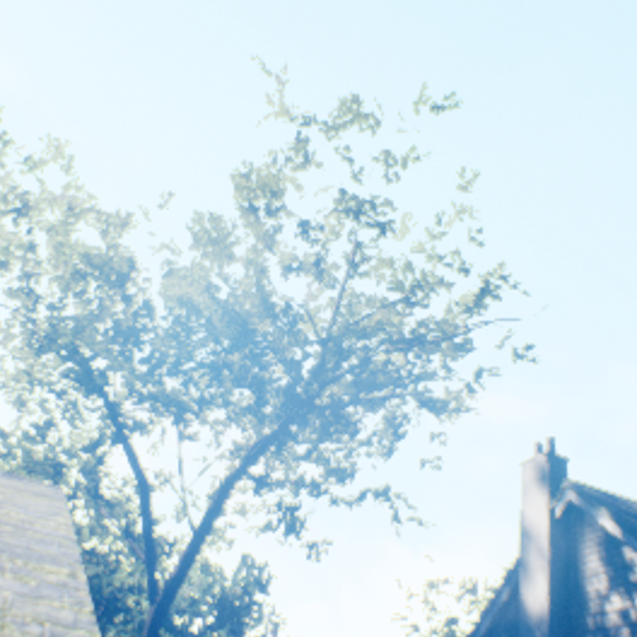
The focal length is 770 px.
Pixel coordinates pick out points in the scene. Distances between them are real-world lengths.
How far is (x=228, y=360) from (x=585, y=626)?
40.5 ft

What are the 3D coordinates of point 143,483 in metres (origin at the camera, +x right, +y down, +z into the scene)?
(-5.36, 5.14, 23.19)

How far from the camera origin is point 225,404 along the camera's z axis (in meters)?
24.6

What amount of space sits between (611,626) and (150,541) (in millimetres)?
13730

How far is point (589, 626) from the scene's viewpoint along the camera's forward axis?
16035 mm

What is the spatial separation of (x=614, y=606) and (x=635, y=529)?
1.72 metres

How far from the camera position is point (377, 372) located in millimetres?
23449

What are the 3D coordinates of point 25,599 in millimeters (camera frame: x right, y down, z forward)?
(-1018, 984, 2605)

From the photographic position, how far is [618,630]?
15279 millimetres

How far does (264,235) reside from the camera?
886 inches

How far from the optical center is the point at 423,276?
26.3m

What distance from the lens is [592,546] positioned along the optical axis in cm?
1677

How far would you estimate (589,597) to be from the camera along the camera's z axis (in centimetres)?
1632

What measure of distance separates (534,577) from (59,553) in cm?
1548

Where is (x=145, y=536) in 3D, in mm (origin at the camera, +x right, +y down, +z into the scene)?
(-5395, 6897, 23621)

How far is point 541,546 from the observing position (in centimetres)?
1738
